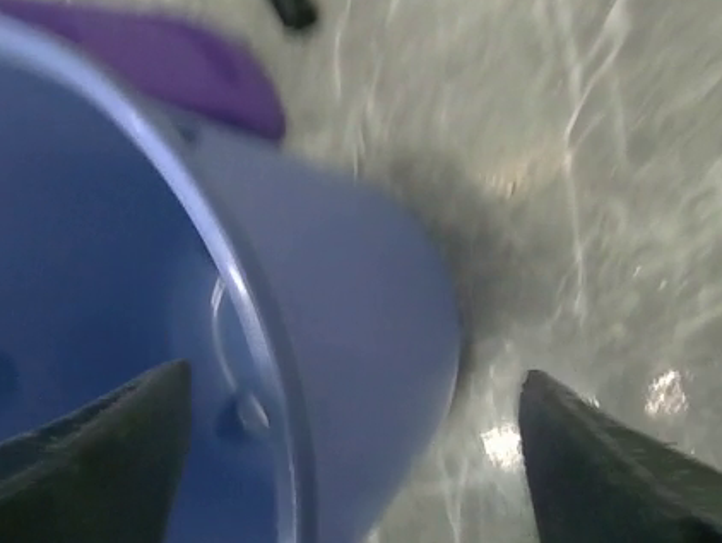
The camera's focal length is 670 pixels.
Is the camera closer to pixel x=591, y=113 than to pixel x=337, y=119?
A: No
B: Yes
B
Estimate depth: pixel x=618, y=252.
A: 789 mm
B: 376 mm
B
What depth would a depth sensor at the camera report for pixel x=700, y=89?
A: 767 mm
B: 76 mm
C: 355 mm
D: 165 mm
C
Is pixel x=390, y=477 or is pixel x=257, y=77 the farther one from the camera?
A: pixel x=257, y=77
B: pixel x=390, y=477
A
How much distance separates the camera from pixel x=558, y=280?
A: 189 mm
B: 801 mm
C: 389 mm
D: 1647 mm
C
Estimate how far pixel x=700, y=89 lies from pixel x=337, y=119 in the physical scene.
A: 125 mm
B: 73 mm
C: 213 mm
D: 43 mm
C
